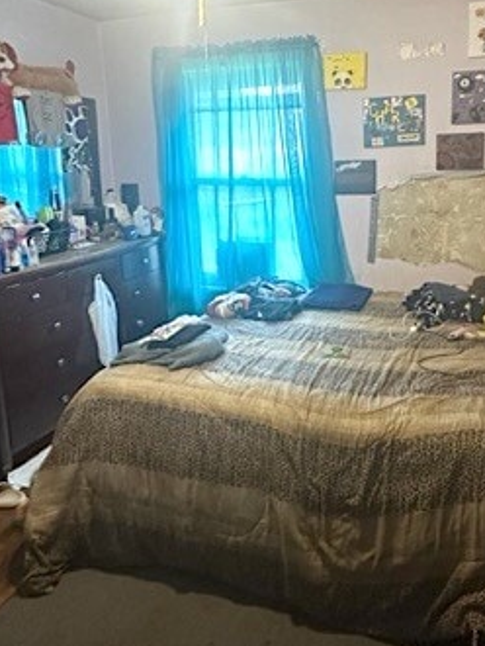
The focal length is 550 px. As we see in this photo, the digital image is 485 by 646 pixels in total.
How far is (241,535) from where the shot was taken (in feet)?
6.18

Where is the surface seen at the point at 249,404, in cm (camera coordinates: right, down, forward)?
(4, 26, 191)

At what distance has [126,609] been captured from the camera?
201cm

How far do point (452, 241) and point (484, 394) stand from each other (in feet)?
5.20

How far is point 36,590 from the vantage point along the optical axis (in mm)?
2129

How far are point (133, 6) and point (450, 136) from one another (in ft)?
6.99

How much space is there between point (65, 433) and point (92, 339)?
3.88 feet

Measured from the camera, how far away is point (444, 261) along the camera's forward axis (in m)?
3.20

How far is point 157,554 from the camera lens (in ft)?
6.89

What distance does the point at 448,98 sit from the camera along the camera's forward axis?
2.93 meters

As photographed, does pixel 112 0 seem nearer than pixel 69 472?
No

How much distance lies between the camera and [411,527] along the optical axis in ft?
5.41

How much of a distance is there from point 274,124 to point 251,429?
2.18 meters

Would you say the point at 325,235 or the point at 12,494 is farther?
the point at 325,235

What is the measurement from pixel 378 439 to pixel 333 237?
1926 mm

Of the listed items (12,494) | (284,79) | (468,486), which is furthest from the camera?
(284,79)

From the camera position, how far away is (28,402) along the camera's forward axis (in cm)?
292

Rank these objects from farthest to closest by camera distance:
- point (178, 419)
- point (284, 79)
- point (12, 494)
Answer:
point (284, 79) → point (12, 494) → point (178, 419)

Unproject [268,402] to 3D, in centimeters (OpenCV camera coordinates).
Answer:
(10, 25, 191)

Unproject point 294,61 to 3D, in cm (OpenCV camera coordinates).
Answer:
(33, -162, 320)

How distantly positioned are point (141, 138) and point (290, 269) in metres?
1.41

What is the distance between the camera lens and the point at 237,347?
7.99ft
